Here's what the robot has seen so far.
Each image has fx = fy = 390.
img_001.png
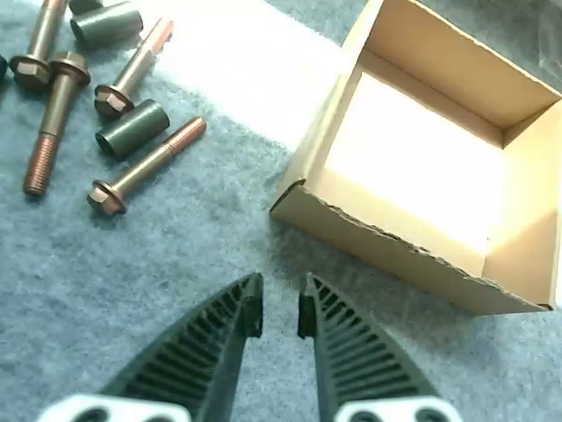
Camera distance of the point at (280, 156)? ~23.3 centimeters
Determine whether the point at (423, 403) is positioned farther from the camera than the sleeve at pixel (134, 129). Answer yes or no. No
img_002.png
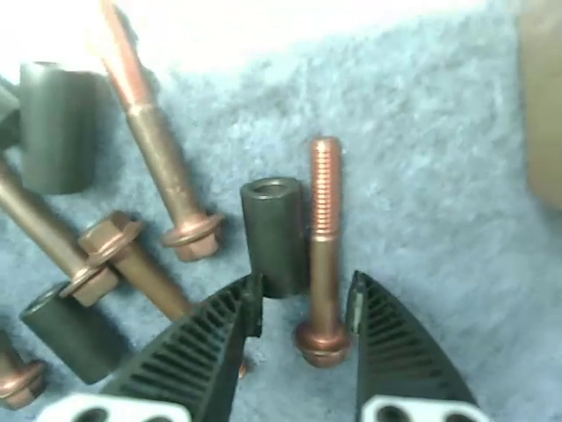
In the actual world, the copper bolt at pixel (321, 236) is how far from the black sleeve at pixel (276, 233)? ~1.5 centimeters
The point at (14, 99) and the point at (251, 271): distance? ~8.1 centimeters
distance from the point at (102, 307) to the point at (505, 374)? ~14.7 centimeters
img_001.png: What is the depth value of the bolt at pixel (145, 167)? ~19.8 centimeters
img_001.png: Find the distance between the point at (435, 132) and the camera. ~27.3 centimeters
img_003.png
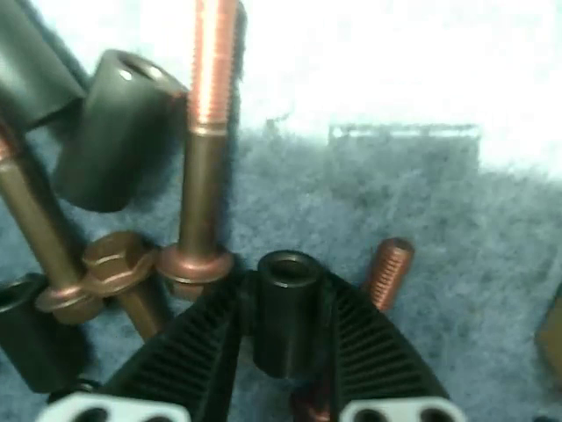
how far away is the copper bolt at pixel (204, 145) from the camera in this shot ~8.7 centimeters
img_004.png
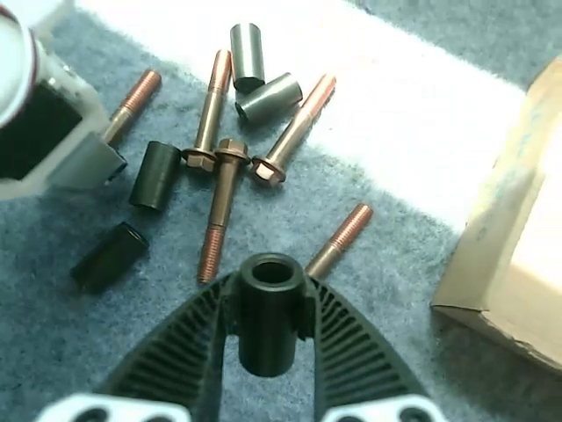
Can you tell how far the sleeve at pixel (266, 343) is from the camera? ~11.8 centimeters
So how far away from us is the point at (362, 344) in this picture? ~9.4 centimeters
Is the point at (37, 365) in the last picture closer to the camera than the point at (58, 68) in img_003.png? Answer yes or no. No
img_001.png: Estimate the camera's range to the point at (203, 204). ~21.1 centimeters
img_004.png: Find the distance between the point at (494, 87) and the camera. ~23.1 centimeters
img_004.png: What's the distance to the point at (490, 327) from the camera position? ~15.7 centimeters
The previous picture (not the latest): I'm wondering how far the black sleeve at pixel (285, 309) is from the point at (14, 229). ~7.5 centimeters
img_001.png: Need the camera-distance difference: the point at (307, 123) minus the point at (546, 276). ~3.8 centimeters
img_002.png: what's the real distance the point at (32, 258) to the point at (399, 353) ~12.3 centimeters
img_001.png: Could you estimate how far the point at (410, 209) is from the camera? ~25.0 centimeters
